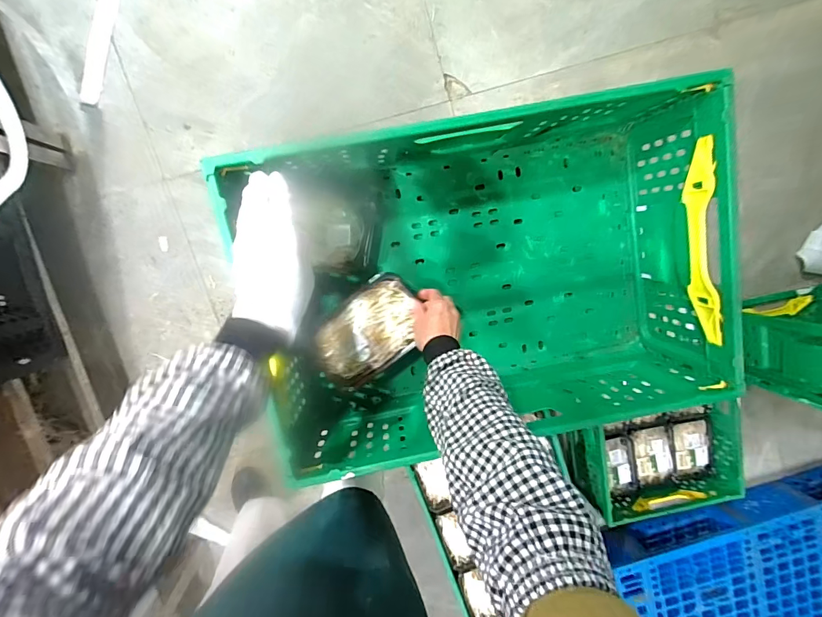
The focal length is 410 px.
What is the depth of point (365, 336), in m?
0.629
